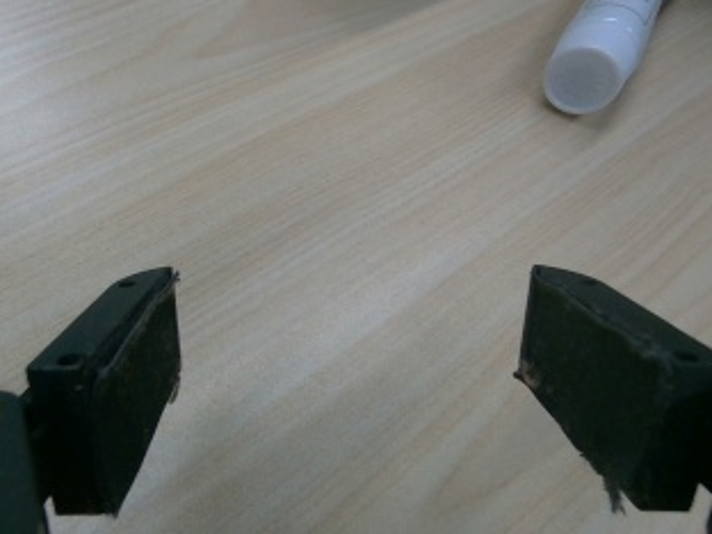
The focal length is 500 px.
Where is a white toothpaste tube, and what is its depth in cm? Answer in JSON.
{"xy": [596, 58], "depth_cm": 17.2}
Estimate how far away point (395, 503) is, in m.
0.115
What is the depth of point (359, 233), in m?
0.157
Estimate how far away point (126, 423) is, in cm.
7.0
